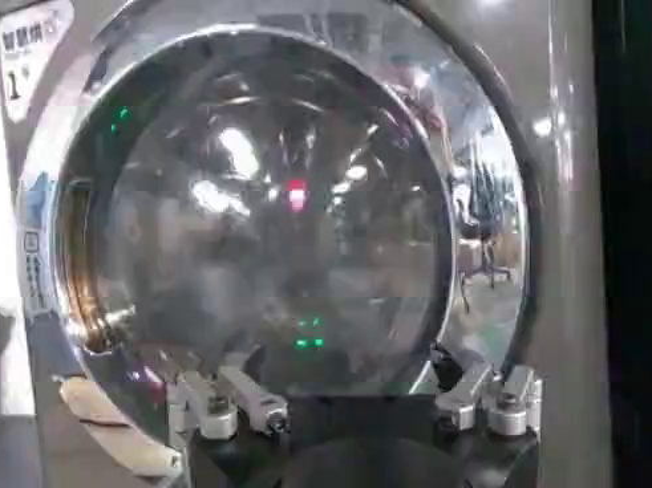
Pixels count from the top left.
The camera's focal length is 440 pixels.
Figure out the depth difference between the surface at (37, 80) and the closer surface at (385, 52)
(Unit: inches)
3 in
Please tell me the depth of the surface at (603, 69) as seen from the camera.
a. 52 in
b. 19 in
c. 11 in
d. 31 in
b. 19 in
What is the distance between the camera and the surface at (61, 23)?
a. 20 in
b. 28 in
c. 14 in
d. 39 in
a. 20 in
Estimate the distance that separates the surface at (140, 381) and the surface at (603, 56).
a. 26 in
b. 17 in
a. 26 in
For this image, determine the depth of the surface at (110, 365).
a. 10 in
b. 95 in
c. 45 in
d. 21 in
d. 21 in
